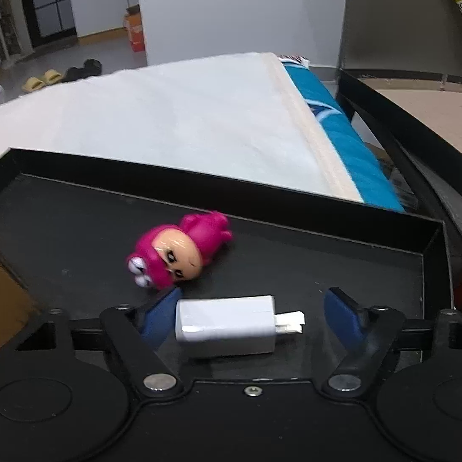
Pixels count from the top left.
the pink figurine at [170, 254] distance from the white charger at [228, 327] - 0.057 m
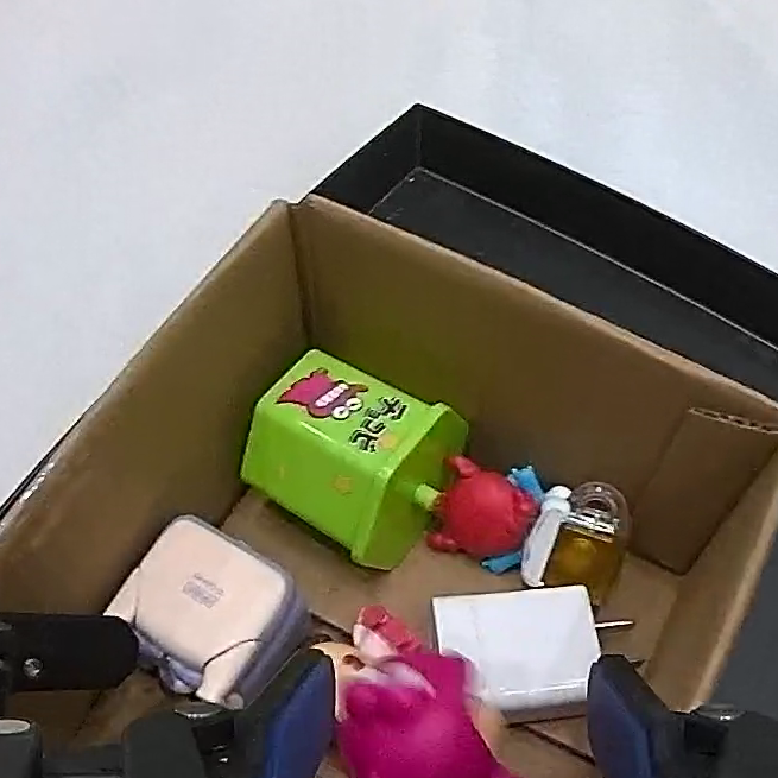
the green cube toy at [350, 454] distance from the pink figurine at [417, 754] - 0.085 m
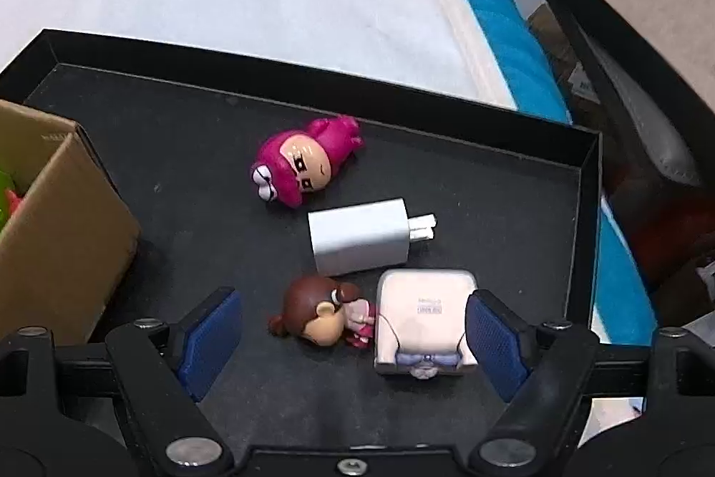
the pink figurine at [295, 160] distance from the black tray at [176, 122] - 0.111 m
